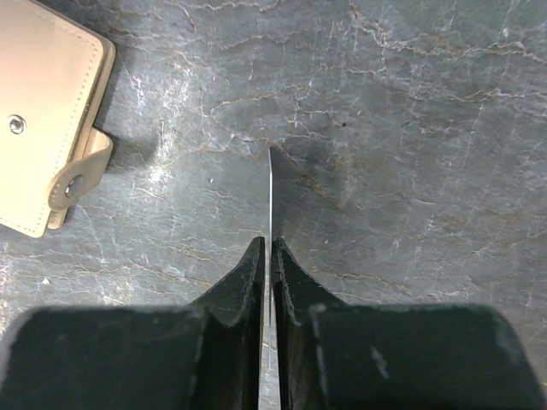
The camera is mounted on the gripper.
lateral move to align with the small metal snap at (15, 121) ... left: 114 millimeters
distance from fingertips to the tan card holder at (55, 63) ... 120 millimeters
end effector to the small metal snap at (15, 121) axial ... 46 millimeters
